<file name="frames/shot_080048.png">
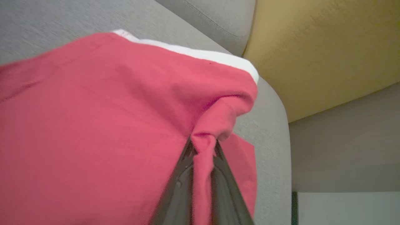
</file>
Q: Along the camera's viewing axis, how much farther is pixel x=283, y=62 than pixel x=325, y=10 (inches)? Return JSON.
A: {"estimate_in": 3.9}
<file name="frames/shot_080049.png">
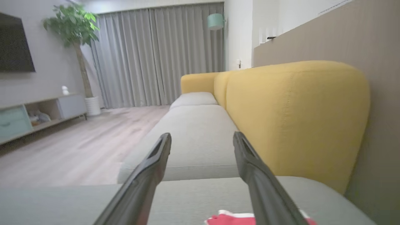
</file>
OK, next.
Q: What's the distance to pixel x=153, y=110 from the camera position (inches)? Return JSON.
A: {"estimate_in": 125.6}
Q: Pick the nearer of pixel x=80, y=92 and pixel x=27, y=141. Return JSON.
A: {"estimate": "pixel x=27, y=141"}
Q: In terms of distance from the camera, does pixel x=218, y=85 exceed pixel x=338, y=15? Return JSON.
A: {"estimate": true}
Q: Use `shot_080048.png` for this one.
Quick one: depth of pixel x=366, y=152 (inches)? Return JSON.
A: {"estimate_in": 15.0}
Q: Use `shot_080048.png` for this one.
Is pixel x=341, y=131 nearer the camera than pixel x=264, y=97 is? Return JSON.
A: {"estimate": false}
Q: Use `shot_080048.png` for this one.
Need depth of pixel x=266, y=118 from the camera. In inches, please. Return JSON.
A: {"estimate_in": 12.8}
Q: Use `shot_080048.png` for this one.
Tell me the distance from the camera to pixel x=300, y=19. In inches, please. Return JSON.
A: {"estimate_in": 12.9}
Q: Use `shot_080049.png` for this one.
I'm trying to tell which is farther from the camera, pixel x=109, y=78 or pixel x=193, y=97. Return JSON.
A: {"estimate": "pixel x=109, y=78"}
